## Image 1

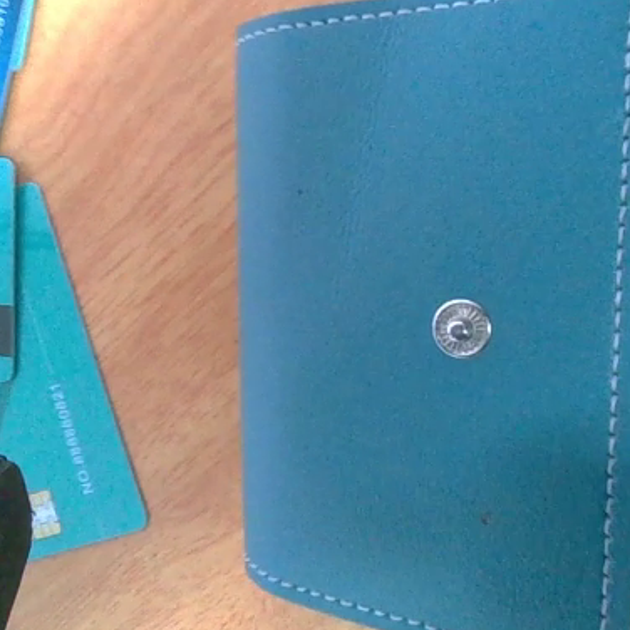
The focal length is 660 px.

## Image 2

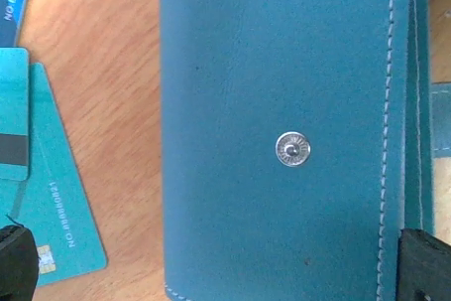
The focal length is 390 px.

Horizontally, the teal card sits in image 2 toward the left.
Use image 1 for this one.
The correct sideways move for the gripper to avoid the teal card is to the right.
